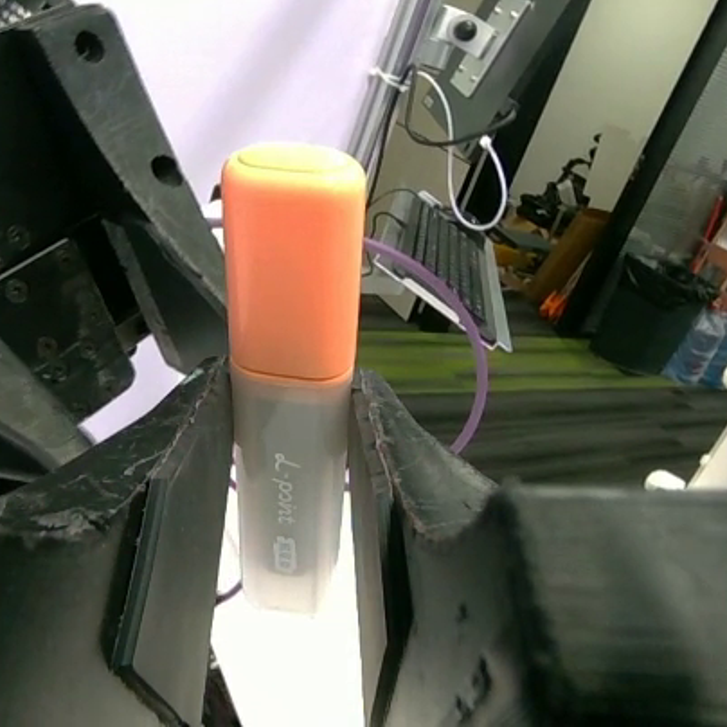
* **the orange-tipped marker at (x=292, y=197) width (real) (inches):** 0.9
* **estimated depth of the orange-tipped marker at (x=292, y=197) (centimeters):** 11.3
